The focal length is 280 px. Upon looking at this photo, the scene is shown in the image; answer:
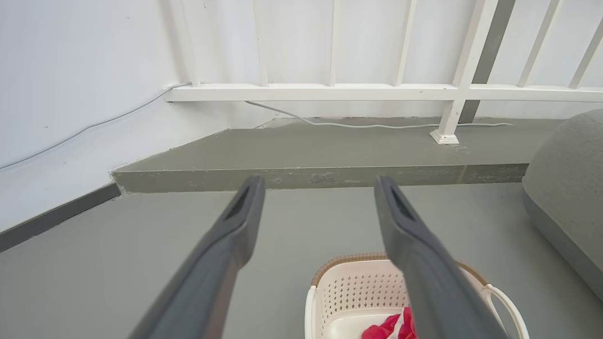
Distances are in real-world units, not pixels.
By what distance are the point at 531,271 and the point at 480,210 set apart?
0.20 meters

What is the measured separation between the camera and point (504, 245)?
647 millimetres

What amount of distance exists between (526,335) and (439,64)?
90.7 cm

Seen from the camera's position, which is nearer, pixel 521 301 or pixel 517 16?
pixel 521 301

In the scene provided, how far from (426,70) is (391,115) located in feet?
0.67

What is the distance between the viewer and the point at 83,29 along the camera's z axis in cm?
59.5

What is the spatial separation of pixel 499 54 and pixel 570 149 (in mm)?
564

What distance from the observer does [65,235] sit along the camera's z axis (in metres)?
0.69

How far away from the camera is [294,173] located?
31.38 inches

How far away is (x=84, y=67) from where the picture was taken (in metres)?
0.63

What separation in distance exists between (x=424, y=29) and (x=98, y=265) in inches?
45.44

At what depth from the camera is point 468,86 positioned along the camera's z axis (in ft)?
2.63

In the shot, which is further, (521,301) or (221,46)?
(221,46)

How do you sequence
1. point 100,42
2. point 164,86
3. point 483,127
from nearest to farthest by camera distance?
point 100,42, point 164,86, point 483,127

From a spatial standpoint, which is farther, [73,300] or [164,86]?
[164,86]

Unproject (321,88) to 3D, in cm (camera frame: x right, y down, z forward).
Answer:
(5.6, -23.2, 78.7)

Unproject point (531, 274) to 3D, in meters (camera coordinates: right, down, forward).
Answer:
(0.505, 0.232, 0.578)

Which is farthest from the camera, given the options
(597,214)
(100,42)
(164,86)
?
(164,86)

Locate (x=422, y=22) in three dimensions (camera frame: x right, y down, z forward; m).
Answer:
(0.405, -0.494, 0.905)

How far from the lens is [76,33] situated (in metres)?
0.59

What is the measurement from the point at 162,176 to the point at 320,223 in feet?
1.52

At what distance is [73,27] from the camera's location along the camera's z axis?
1.912 ft

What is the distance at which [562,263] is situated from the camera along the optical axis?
598mm
